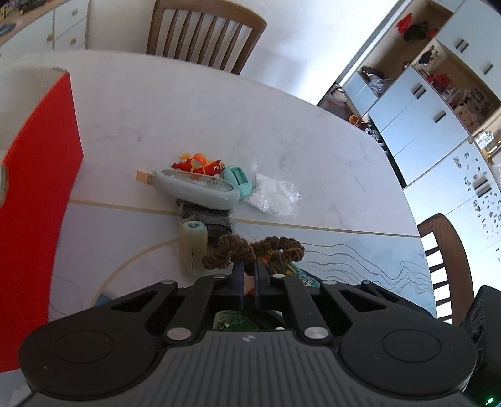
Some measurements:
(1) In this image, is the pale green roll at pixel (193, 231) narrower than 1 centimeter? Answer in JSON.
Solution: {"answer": false}
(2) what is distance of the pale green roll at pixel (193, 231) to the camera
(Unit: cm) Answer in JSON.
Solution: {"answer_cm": 17.3}
